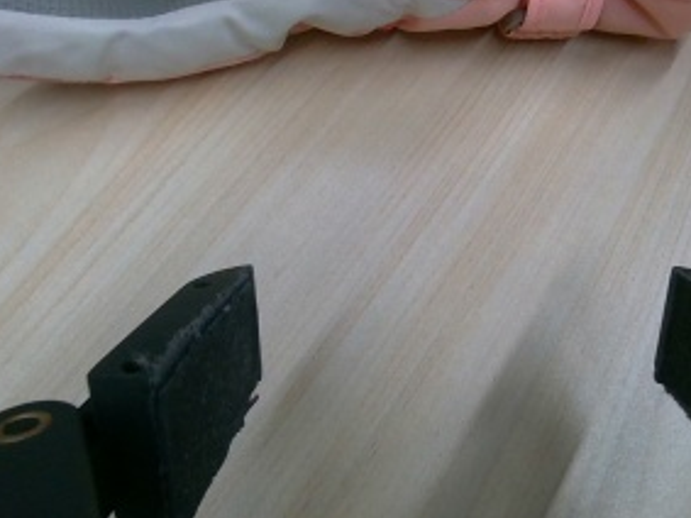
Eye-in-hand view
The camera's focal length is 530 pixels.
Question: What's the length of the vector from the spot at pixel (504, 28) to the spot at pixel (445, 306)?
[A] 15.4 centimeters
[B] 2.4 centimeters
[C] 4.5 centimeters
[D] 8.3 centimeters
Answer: D

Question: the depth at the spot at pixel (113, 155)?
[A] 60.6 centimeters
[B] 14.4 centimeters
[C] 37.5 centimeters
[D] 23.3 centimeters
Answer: B

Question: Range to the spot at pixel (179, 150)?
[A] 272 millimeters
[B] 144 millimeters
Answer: B

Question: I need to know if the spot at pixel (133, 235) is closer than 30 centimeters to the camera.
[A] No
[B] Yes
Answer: B

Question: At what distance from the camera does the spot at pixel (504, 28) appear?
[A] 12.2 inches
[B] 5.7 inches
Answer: B

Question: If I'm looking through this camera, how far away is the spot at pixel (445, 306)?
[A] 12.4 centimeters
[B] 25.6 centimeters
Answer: A

